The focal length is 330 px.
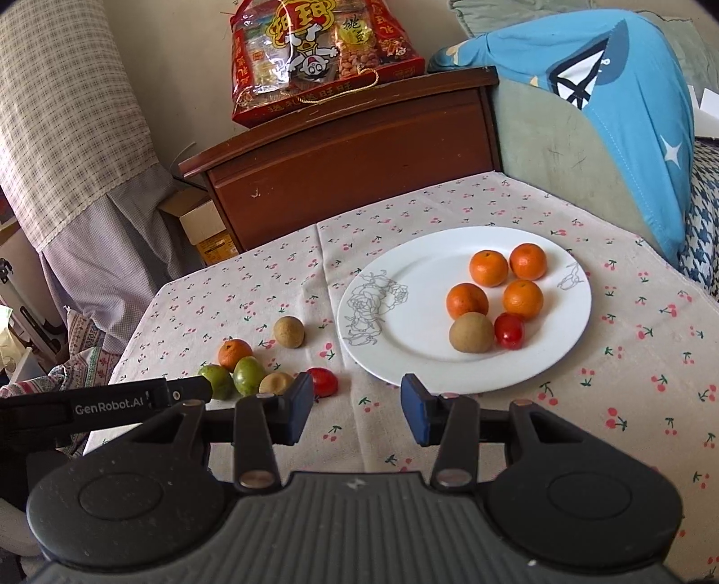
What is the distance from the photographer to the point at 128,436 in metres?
0.06

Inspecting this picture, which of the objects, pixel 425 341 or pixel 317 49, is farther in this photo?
pixel 317 49

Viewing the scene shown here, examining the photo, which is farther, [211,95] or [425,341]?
[211,95]

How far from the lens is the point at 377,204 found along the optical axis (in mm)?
473

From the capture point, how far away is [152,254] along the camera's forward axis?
597mm

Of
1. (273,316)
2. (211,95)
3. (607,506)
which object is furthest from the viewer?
(211,95)

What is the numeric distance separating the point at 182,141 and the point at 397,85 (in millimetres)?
678

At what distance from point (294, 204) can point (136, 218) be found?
0.35m

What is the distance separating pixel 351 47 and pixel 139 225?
0.54 meters

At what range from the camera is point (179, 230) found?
67.0cm

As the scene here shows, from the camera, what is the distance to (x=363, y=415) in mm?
206

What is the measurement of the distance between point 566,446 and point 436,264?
0.26 meters

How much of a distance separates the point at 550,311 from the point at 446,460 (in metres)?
0.20

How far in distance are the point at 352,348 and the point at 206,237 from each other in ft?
1.75

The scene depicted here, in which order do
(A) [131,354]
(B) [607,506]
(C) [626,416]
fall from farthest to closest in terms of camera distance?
(A) [131,354], (C) [626,416], (B) [607,506]

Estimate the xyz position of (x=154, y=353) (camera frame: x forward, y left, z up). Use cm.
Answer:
(34.7, 24.0, -6.1)

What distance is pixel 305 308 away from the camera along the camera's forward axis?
1.045 feet

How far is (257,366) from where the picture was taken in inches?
9.77

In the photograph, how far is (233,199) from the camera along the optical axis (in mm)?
483

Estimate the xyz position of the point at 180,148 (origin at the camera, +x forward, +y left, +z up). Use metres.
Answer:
(0.778, 0.490, 0.431)

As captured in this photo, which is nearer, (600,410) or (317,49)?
(600,410)

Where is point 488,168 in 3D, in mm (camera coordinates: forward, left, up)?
(477, -214, 215)

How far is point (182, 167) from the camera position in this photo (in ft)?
1.42
